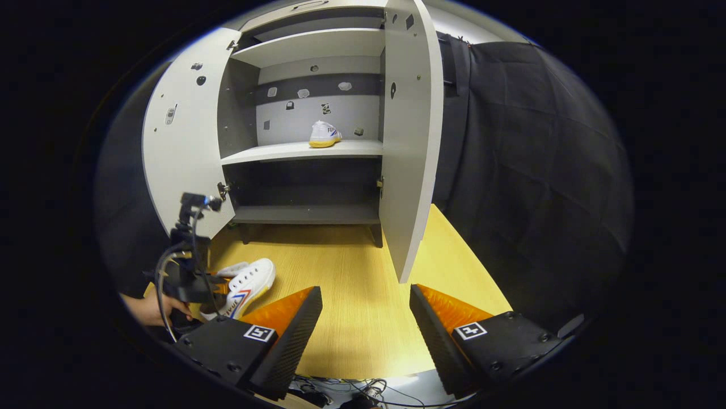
I'd like to know the distance between the yellow wooden floor seen at <351, 296> and the spot at <246, 192>. Measure in metres.
Just about 0.536 m.

I'd like to know the distance between the spot at <378, 274> and the spot at <415, 328>. Measure in metres.
Just about 0.200 m.

I'd like to know the distance between the spot at <334, 259> and the spot at <481, 142>. Measure in metres.
Just about 0.996 m.

I'd like to know the distance between the spot at <397, 198> and the spot at <394, 317>. Measure in metres.
Just about 0.297 m.

